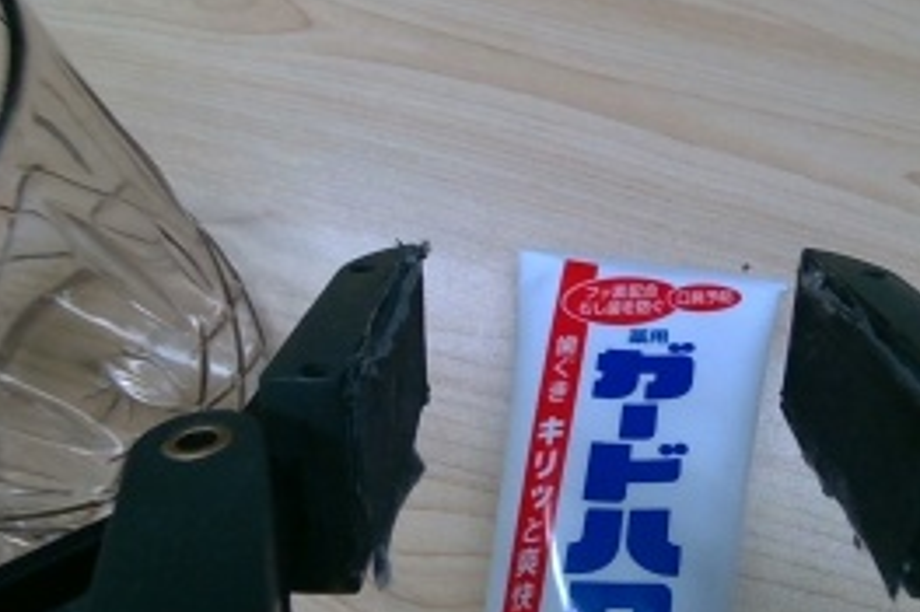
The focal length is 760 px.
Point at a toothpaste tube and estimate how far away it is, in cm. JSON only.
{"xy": [641, 358], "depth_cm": 15.7}
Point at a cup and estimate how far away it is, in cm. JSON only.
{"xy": [33, 323], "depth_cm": 10.6}
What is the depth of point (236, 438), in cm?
7.0
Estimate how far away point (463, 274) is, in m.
0.188
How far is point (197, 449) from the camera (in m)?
0.070
